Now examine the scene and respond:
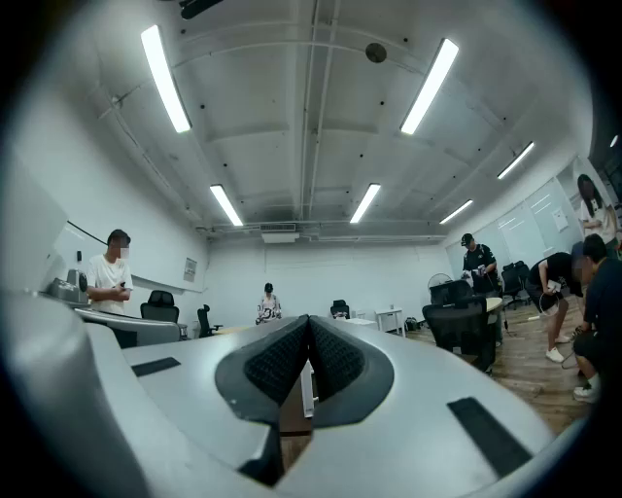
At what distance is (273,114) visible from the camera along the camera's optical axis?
63.80 inches

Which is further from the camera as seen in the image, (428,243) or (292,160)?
(428,243)

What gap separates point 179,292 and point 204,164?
9.561 feet

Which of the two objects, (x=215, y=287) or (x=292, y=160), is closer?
(x=292, y=160)

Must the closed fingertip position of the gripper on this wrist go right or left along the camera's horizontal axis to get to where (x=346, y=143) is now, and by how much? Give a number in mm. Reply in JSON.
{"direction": "right", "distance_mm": 642}

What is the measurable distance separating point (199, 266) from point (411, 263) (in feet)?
21.27

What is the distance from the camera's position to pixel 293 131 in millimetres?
1824

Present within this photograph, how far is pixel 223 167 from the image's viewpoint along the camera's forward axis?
2.27m

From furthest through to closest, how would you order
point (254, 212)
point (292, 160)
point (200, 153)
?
point (254, 212) > point (292, 160) > point (200, 153)

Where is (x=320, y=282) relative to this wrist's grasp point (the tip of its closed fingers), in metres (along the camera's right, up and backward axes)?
(0.269, -0.934, -3.832)

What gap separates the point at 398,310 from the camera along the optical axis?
2891 mm

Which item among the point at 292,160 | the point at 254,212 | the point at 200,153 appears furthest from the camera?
the point at 254,212

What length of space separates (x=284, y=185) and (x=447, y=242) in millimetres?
5927

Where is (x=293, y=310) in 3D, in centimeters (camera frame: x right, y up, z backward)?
(-45.8, -167.4, -362.7)

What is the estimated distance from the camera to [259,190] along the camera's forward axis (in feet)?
9.81

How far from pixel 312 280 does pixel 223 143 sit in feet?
11.88

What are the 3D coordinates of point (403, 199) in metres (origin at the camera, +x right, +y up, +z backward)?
(2.794, 1.398, -3.874)

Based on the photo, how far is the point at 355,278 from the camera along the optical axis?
402.2 cm

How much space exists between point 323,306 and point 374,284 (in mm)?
1625

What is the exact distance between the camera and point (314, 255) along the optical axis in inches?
165.65

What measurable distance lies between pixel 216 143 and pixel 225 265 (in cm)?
318.7

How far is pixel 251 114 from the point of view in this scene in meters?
1.55

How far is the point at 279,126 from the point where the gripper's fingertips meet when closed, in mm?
2537

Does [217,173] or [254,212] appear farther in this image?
[254,212]

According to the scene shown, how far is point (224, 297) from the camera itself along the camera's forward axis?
3.61 metres

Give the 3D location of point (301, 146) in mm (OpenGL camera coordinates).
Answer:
(-141, 1591, -2072)

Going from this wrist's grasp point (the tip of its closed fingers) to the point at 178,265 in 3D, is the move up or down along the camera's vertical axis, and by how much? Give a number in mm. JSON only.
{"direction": "down", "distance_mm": 380}
